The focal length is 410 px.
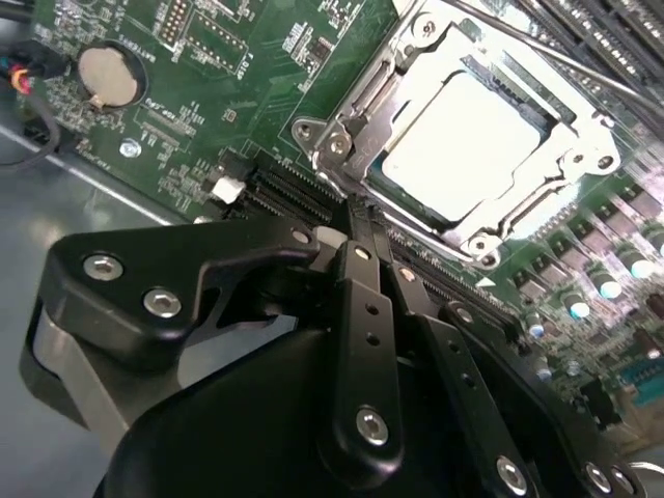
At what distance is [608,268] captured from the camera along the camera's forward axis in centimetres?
17.2

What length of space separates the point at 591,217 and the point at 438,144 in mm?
72

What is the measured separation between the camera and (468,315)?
0.117 meters

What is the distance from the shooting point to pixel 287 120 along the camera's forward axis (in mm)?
150

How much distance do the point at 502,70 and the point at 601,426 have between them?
0.577ft

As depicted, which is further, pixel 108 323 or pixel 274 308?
pixel 274 308

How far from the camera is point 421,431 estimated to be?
0.074m

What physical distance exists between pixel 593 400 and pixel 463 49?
0.186m

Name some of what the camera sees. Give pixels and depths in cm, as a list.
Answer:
- cpu cover (591, 136): 14.1 cm

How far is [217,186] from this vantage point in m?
0.146

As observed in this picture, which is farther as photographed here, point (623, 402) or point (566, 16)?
point (623, 402)

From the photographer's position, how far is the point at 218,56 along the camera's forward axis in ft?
0.456

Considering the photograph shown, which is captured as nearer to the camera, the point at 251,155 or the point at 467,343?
the point at 467,343

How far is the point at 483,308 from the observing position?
0.186 metres

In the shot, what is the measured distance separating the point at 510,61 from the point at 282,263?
0.319ft

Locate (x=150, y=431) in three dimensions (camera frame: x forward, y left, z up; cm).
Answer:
(5.4, 2.4, -2.5)

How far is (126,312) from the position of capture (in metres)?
0.065

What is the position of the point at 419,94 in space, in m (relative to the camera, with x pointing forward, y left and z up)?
(0.133, -0.029, 0.049)
